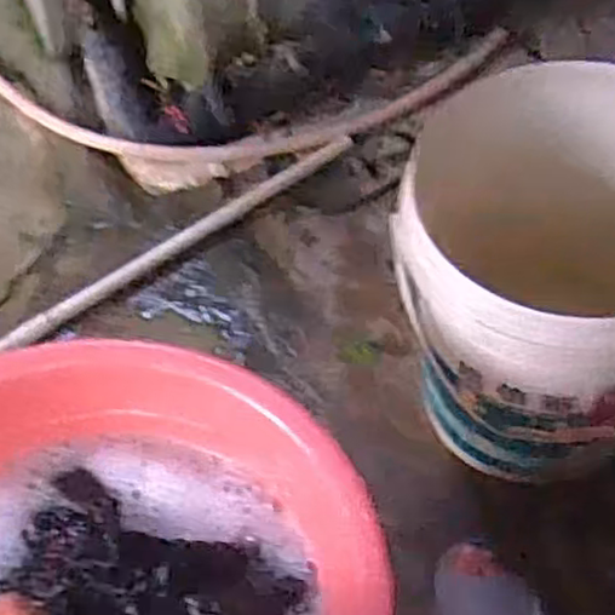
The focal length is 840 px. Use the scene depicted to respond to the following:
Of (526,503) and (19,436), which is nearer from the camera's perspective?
(19,436)

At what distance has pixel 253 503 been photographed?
0.703m

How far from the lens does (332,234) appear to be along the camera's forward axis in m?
1.178

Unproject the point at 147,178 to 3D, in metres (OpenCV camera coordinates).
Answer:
(-0.230, -0.179, 1.288)

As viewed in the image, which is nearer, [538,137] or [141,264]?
[538,137]

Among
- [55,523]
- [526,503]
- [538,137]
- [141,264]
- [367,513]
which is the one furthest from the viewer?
[141,264]

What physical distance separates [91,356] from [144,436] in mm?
84

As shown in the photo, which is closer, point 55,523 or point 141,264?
point 55,523

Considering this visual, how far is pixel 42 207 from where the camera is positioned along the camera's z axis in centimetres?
126.1

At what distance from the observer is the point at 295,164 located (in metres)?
1.252

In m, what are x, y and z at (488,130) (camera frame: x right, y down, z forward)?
(0.182, -0.171, 0.859)

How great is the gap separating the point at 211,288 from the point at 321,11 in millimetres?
435

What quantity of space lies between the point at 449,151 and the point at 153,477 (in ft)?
1.436

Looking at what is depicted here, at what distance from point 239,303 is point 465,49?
0.546 metres

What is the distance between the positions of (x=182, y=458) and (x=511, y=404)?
31.6 cm

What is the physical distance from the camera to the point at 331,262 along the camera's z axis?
1.150m

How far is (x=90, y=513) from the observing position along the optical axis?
2.305 feet

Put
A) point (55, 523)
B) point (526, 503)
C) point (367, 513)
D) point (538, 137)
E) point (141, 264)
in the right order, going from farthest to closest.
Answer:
point (141, 264) → point (526, 503) → point (538, 137) → point (55, 523) → point (367, 513)

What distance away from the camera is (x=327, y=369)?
42.08 inches

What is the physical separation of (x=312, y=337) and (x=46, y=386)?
423 mm

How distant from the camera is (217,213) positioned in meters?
1.235

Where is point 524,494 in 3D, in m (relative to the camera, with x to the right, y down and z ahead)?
(0.259, 0.224, 0.961)

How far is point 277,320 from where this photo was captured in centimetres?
111.7
